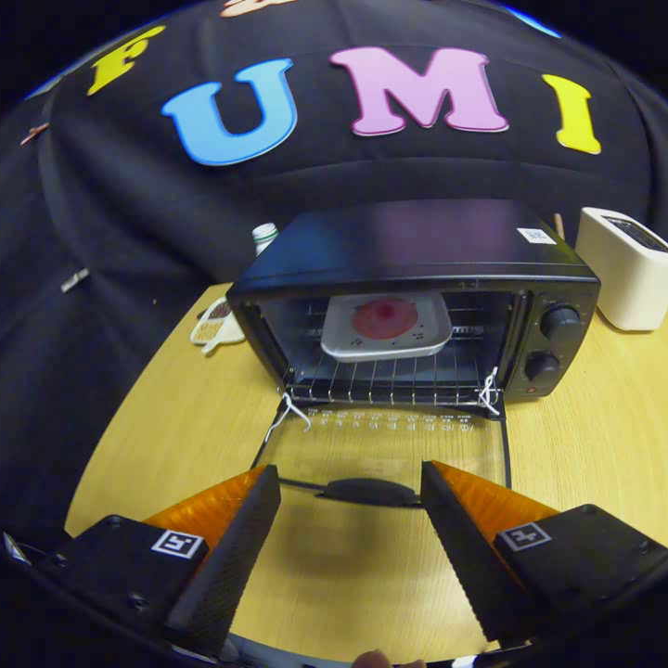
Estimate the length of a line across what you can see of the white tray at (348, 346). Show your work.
Real span ≈ 14.8 cm
Opposite edges: (323, 330), (451, 323)
Apparent span = √((451 − 323)² + (330 − 323)²) = 128 px
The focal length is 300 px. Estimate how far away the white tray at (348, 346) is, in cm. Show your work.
Distance from the camera = focal length × real span ÷ apparent span = 300 × 14.8 ÷ 128 = 34.7 cm
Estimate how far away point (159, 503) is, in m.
0.293
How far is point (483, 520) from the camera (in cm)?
8.3
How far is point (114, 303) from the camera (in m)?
0.713
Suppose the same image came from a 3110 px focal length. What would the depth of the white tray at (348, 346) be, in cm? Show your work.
Distance from the camera = focal length × real span ÷ apparent span = 3110 × 14.8 ÷ 128 = 359.6 cm
